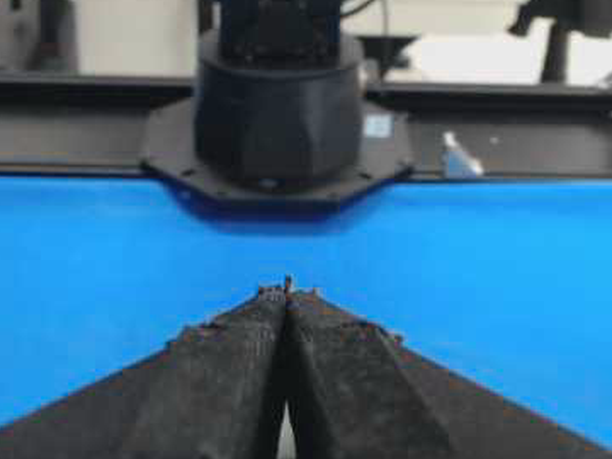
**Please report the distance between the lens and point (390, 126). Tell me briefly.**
75.4 centimeters or so.

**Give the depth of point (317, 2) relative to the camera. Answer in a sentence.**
It's about 62.7 centimeters away.

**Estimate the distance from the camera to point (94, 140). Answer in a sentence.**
It's roughly 74.0 centimeters from the lens.

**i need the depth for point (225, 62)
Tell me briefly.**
64.8 centimeters.

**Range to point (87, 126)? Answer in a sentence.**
I'd estimate 76.1 centimeters.

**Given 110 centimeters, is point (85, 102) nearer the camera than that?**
yes

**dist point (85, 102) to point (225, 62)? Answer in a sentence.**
That's roughly 18.0 centimeters.

